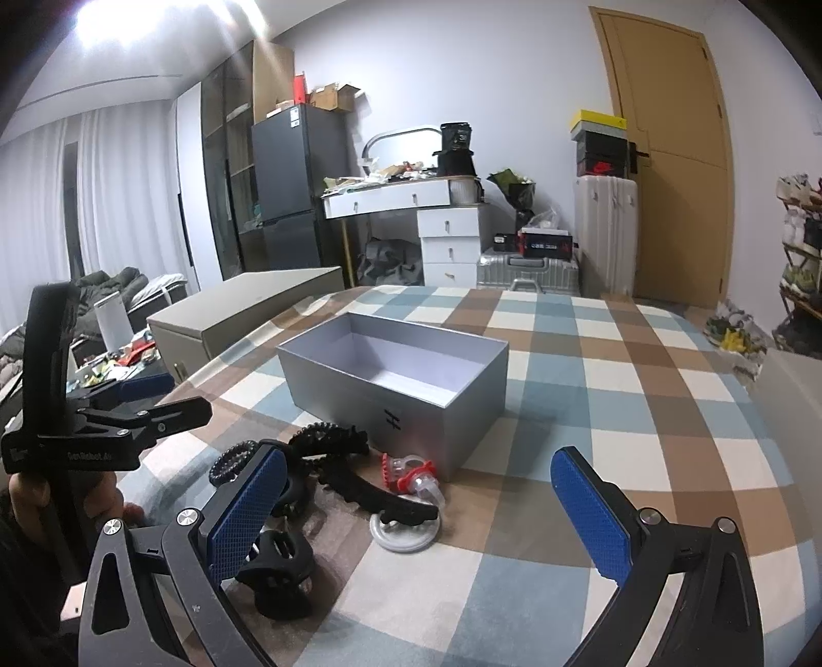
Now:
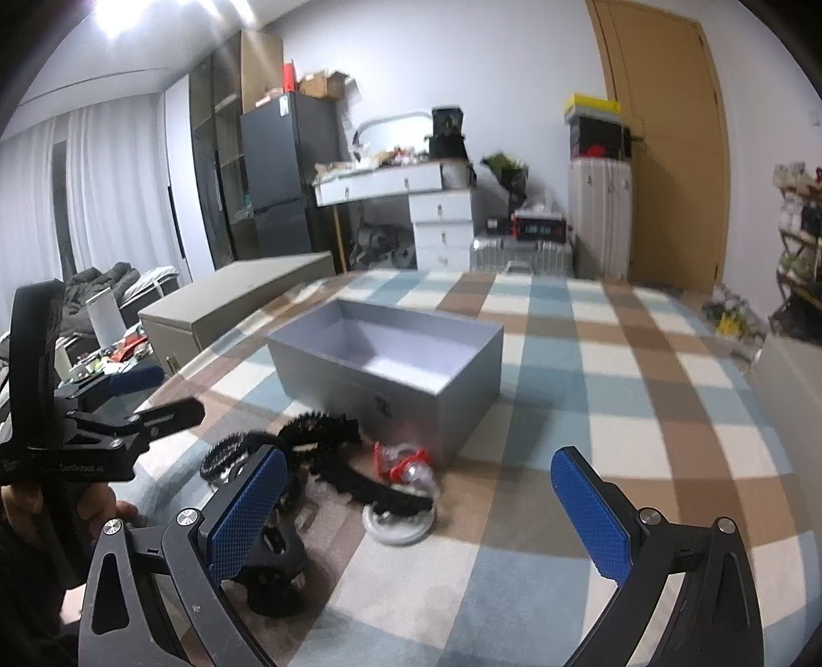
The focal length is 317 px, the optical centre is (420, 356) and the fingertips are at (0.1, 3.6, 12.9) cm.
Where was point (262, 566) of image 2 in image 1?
[269, 569]
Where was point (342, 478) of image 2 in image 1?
[350, 487]
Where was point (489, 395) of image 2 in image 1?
[494, 410]
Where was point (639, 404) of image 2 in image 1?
[641, 418]
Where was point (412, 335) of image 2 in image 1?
[420, 349]
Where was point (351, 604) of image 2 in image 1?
[356, 608]
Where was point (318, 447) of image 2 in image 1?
[326, 457]
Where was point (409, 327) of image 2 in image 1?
[416, 341]
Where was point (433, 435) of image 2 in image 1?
[439, 447]
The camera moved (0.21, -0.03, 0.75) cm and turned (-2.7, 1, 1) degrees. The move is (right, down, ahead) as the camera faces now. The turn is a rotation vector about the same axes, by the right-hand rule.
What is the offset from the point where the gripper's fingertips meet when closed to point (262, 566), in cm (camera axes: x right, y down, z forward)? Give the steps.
Same point in image 1: (269, 569)
Lens distortion: too large to triangulate
Depth by eye ≈ 11.3 cm
Right of the camera ≈ -7.6 cm
Down from the camera ≈ 10.0 cm
From the fingertips = (right, down, depth) - fingertips = (-7.6, 10.0, 11.3) - (0.1, 3.6, 12.9) = (-7.7, 6.4, -1.6) cm
Between the fingers? no
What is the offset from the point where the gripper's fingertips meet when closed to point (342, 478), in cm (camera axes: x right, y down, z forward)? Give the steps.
Same point in image 1: (350, 487)
Lens distortion: small
With the camera's turn undone = (350, 487) rotated by (2.7, -1, -1) degrees = (348, 472)
Disparity in x = 348 - 342 = 6 px, too small to triangulate
Depth by eye ≈ 18.3 cm
Right of the camera ≈ -4.9 cm
Down from the camera ≈ 7.6 cm
From the fingertips = (right, down, depth) - fingertips = (-4.9, 7.6, 18.3) - (0.1, 3.6, 12.9) = (-5.0, 4.0, 5.4) cm
Between the fingers? no
